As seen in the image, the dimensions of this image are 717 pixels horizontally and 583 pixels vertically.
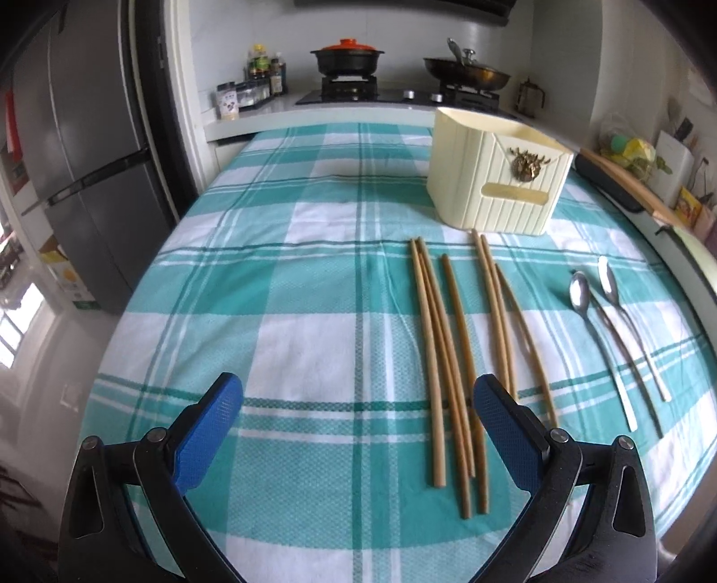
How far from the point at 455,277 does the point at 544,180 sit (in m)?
0.168

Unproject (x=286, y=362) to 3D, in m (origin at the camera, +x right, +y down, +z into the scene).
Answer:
(-0.051, 0.048, 0.195)

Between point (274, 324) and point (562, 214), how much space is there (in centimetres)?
46.3

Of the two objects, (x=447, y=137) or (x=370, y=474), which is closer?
(x=370, y=474)

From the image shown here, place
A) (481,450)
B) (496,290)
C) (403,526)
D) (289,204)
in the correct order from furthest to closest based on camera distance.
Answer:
(289,204) → (496,290) → (481,450) → (403,526)

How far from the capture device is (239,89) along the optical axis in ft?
1.944

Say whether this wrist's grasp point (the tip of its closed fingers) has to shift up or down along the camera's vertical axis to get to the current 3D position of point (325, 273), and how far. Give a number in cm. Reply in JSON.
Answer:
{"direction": "up", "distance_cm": 5.7}

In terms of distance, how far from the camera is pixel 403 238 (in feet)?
0.961

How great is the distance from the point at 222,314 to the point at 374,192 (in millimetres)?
256

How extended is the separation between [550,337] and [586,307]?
0.257ft

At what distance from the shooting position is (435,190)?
1.086 feet

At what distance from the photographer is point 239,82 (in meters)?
0.732

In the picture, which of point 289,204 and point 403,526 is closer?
point 403,526

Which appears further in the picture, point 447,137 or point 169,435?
point 447,137

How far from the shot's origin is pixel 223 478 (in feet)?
0.442

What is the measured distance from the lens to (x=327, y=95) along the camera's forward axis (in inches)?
28.16

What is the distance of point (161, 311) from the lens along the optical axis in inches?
8.86

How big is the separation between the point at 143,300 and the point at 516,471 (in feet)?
1.097

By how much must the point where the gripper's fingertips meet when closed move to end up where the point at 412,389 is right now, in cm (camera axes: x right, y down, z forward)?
(3.9, 2.9, 5.1)

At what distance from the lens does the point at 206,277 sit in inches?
10.07

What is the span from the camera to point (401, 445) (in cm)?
15.4

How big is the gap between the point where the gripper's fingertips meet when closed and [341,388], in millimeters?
60

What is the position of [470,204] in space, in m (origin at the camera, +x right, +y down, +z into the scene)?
(0.128, -0.104, 0.280)

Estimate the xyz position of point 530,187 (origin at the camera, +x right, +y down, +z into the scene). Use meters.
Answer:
(0.201, -0.126, 0.256)

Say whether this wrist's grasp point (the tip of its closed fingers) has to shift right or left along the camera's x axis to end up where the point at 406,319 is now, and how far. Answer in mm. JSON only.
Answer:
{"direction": "right", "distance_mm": 41}

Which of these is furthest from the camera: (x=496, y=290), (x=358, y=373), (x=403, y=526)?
(x=496, y=290)

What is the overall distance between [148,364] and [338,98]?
2.728ft
